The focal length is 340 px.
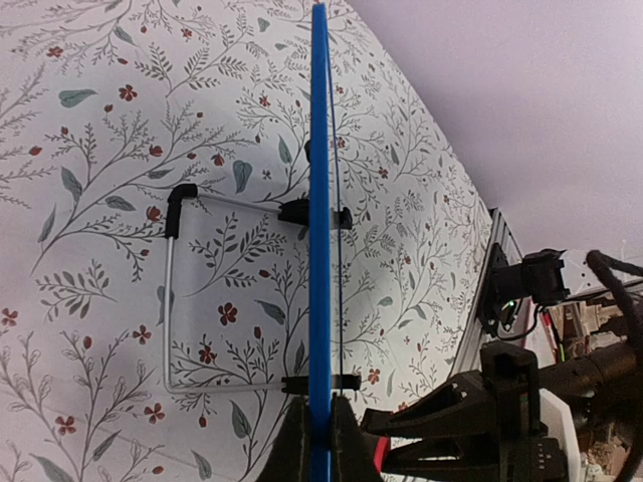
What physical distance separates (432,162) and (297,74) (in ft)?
0.900

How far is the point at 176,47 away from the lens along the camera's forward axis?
28.0 cm

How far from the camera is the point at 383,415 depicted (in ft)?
0.663

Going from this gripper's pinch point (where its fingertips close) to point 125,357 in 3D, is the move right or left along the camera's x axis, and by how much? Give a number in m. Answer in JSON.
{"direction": "left", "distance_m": 0.128}

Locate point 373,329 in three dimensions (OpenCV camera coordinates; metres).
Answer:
(0.057, 0.097, 0.342)

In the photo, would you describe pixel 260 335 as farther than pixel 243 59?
No

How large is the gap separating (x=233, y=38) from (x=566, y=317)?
1.366 m

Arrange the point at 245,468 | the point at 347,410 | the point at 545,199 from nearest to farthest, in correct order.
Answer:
the point at 347,410 < the point at 245,468 < the point at 545,199

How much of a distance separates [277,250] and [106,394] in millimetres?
180

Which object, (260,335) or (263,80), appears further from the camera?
(263,80)

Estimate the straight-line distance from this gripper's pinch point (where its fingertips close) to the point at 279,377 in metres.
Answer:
0.181

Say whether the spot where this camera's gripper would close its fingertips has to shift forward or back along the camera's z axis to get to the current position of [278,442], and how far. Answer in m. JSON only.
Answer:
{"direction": "back", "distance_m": 0.026}

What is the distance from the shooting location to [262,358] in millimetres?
257

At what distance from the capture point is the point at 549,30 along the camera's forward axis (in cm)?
42.4

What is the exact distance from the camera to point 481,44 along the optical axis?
50.1 centimetres

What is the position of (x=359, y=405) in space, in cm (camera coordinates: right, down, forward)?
(3.9, 16.3, 30.2)

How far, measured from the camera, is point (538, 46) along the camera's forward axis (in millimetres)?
452

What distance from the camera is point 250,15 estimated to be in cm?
36.1

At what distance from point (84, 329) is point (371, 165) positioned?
357mm

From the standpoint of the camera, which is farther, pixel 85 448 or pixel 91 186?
pixel 91 186

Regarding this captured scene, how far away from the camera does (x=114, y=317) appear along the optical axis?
0.195 meters

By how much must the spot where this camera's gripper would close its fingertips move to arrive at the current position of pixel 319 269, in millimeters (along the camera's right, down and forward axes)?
(0, -43, -2)

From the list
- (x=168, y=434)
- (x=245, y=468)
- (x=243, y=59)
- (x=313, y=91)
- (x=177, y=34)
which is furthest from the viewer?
(x=243, y=59)

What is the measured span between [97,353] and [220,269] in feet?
0.369

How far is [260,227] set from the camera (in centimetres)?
29.2

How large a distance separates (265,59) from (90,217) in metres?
0.262

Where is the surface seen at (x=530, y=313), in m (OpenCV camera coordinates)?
(0.489, 0.178, 0.672)
